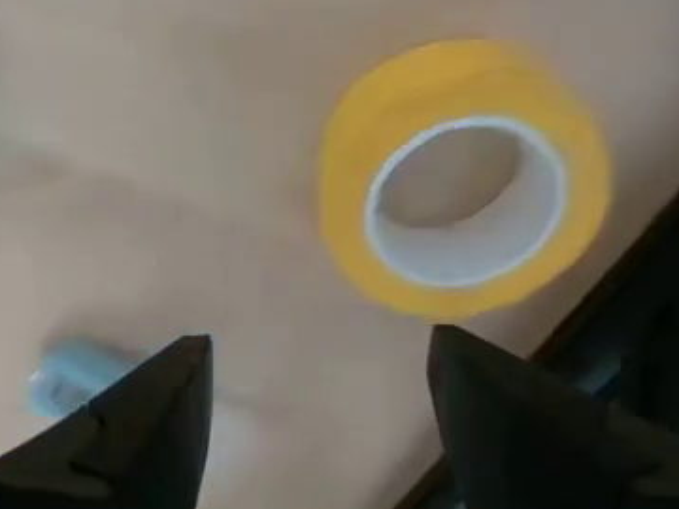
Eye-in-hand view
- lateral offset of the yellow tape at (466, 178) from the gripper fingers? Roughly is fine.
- 4 cm right
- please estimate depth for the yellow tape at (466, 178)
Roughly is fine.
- about 16 cm
